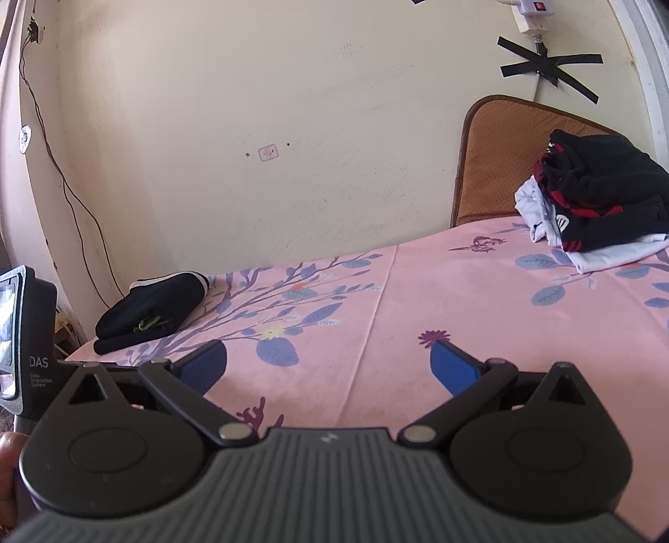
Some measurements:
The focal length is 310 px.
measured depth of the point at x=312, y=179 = 19.8 in
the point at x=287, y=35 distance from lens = 16.4 in
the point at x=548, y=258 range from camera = 10.3 in
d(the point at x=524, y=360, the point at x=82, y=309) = 34.3 in
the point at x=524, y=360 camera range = 6.5 in
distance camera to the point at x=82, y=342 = 23.9 in
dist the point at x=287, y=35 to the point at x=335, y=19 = 3.4 in
